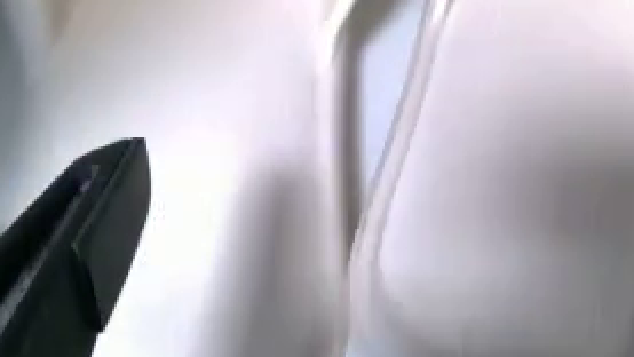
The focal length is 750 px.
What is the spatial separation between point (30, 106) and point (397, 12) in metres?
0.10

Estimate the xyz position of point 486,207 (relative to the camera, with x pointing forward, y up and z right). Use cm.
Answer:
(16.3, -0.6, 3.8)

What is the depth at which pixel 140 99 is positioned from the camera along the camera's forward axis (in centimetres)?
18.9

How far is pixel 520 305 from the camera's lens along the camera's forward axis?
6.10 inches

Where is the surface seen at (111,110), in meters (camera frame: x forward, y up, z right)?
(0.189, 0.017, -0.050)

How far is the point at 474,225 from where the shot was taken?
161 millimetres

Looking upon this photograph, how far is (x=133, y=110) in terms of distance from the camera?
18.8cm

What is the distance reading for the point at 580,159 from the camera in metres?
0.17

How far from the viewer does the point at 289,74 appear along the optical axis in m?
0.19

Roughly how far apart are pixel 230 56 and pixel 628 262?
0.11 m

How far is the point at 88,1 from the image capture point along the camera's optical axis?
0.20 metres

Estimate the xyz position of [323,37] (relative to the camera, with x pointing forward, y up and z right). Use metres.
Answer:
(0.197, 0.037, 0.002)

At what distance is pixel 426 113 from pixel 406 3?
0.05 meters

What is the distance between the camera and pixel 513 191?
0.539ft

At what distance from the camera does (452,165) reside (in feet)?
0.55

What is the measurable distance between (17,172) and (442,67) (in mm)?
110
